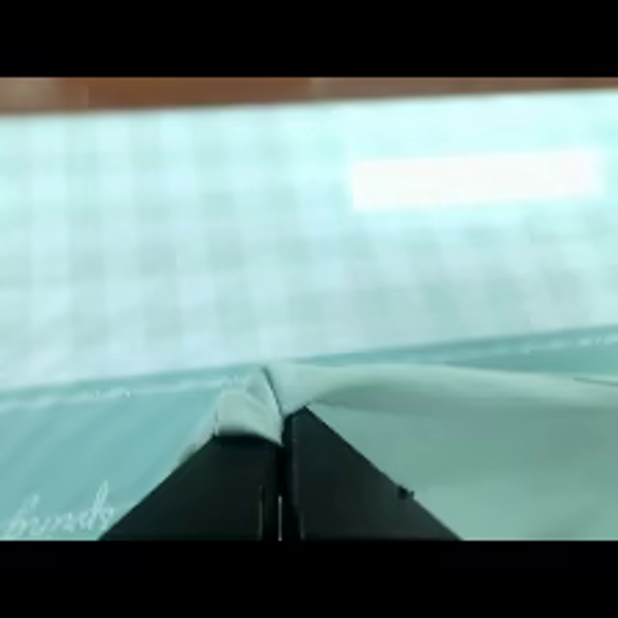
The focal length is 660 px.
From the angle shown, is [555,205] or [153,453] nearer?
[153,453]

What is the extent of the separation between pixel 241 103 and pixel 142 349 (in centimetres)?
36.3

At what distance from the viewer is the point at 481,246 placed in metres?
0.78

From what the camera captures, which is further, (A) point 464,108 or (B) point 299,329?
(A) point 464,108

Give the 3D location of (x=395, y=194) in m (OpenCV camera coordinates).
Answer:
(0.131, -0.153, 0.807)

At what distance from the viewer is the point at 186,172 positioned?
0.79 meters

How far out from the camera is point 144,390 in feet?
2.15

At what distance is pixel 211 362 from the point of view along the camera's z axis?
67.8 cm

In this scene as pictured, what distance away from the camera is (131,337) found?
68.2 centimetres

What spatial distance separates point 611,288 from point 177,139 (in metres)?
0.55

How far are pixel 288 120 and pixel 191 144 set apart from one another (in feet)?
0.42

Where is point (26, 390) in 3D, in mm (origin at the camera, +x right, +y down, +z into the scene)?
(-256, 69, 647)

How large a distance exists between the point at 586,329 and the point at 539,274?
3.22 inches

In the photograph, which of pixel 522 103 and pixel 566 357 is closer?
pixel 566 357

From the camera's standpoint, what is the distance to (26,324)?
67.9 cm

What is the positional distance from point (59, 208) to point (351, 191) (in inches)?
13.43

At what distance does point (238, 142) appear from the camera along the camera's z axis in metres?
0.82

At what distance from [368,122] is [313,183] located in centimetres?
12.9

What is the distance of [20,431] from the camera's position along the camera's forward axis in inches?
24.71

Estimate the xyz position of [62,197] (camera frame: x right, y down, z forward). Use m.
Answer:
(-0.258, -0.140, 0.757)

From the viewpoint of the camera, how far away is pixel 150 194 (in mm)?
770
